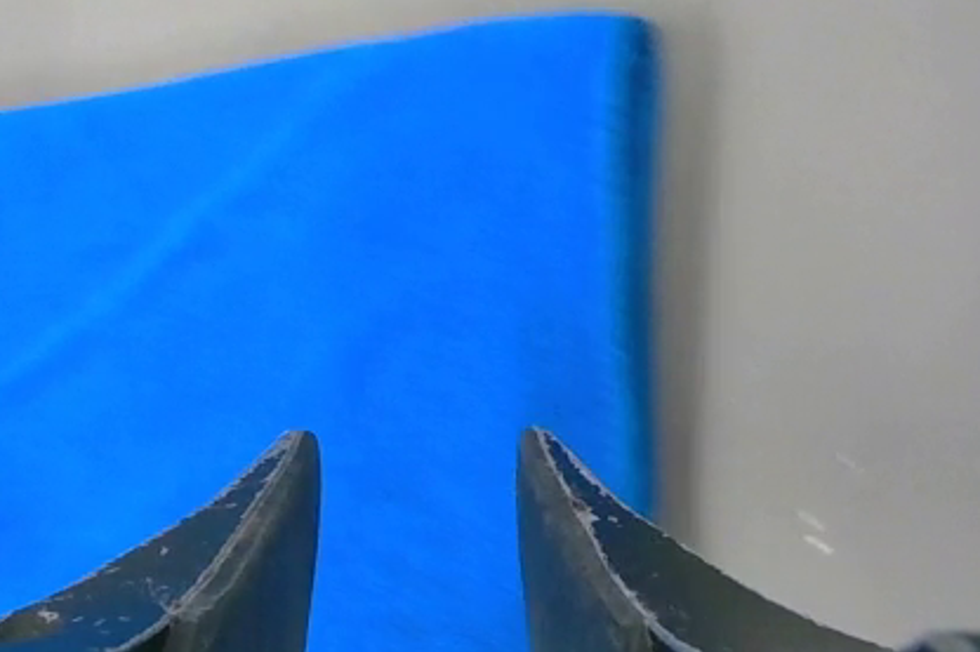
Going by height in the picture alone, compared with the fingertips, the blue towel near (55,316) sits higher.
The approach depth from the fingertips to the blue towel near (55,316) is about 10cm.
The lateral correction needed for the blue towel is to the left.
